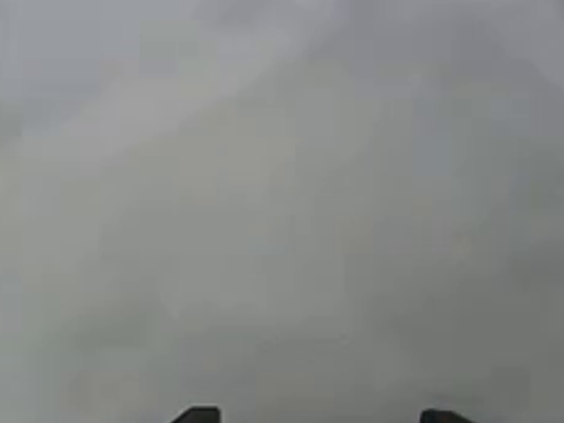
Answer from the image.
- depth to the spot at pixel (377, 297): 18.6 cm.
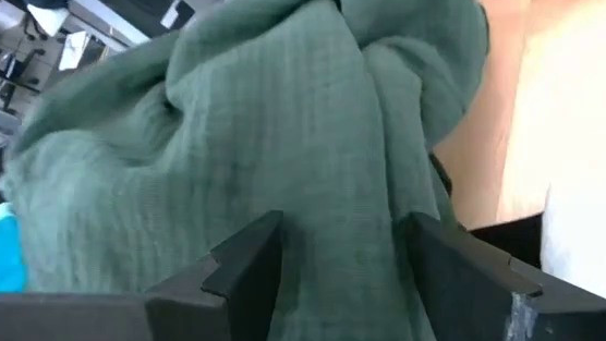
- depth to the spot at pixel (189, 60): 16.0 cm.
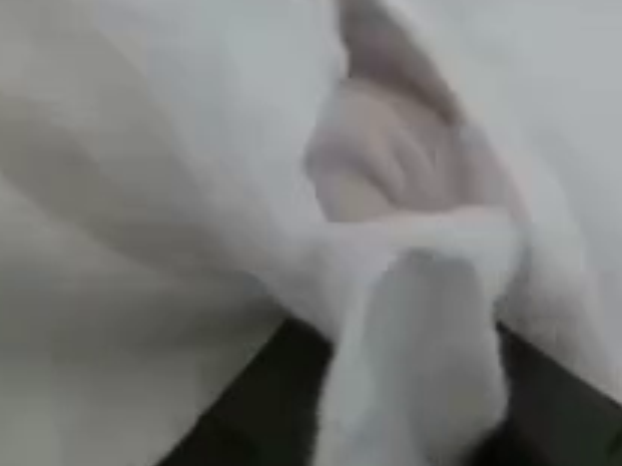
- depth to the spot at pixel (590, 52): 24.1 cm.
